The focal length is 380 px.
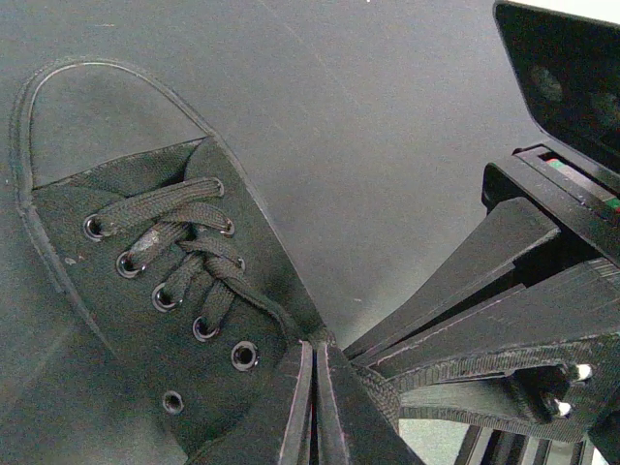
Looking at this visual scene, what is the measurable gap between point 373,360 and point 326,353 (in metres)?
0.025

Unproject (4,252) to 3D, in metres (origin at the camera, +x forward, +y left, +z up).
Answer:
(0.146, 0.119, -0.006)

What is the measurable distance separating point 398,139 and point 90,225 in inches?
8.51

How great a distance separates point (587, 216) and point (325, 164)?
0.155 metres

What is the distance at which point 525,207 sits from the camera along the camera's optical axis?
0.111m

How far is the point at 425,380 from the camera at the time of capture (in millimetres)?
100

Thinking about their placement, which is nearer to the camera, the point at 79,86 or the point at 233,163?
the point at 79,86

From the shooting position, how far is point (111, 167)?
0.425ft

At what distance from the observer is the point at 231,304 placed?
12.9 cm

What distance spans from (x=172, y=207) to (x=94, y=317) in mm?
44

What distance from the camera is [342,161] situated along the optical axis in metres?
0.245

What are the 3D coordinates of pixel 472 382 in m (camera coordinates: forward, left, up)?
(0.120, -0.051, -0.046)

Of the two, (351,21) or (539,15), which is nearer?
(539,15)

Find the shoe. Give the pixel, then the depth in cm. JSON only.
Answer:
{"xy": [146, 252], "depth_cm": 12.6}

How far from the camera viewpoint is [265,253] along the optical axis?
0.160 meters

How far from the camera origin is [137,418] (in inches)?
5.86

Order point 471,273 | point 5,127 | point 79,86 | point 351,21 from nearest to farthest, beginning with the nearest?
point 471,273 < point 79,86 < point 5,127 < point 351,21

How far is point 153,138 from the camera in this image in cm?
14.1
